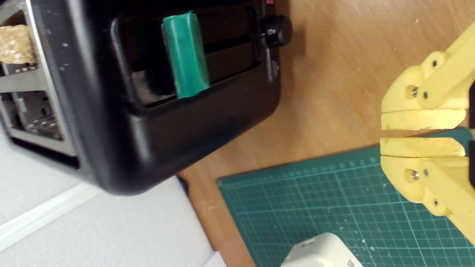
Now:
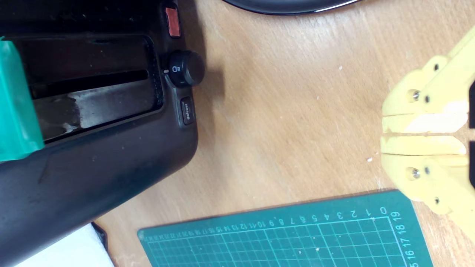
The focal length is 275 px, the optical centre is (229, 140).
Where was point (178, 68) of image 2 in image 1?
[273, 31]
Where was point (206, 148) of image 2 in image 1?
[284, 104]
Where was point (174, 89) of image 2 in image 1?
[268, 49]
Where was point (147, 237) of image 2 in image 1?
[225, 184]
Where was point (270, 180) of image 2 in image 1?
[344, 127]
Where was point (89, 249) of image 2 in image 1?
[174, 196]
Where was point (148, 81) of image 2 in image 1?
[250, 44]
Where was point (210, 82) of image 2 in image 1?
[293, 43]
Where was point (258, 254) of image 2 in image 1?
[327, 193]
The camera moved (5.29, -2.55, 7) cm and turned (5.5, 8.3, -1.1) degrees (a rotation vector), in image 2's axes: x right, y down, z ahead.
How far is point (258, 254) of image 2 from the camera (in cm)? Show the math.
Match in image 1: (327, 193)
Lens distortion: small
With the camera's turn undone = (327, 193) rotated by (-5.5, -8.3, 1.1) degrees = (284, 220)
Shift in y = 220 - 254 = -34 px
Pixels from centre = 220 - 140 = 80 px
Depth = (focal length * move down - pixels from centre * move ahead) / shift = (275 * (-2.55) - 80 * 7) / (-34) = (-701.25 - 560) / (-34) = -1261.25 / (-34) = 37.1 cm
